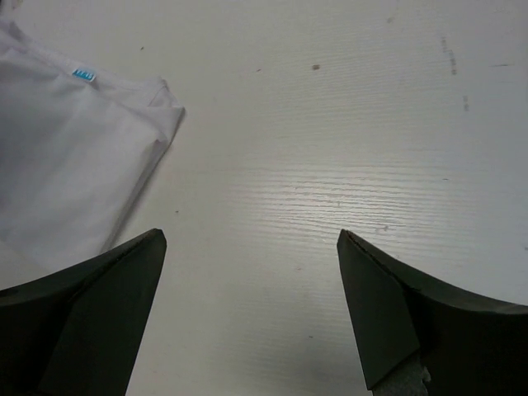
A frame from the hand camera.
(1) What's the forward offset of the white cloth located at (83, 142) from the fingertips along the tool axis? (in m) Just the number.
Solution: 0.203
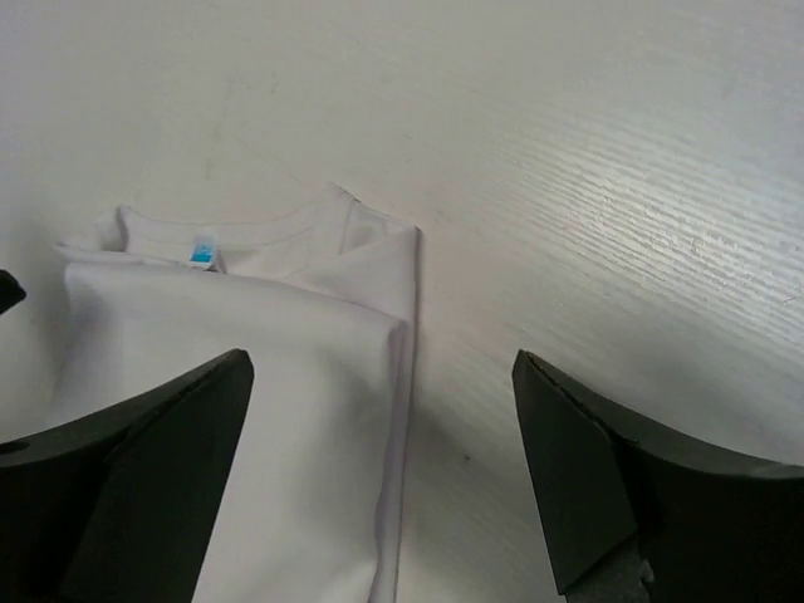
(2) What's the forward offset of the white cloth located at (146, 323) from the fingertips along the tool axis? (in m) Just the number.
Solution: 0.100
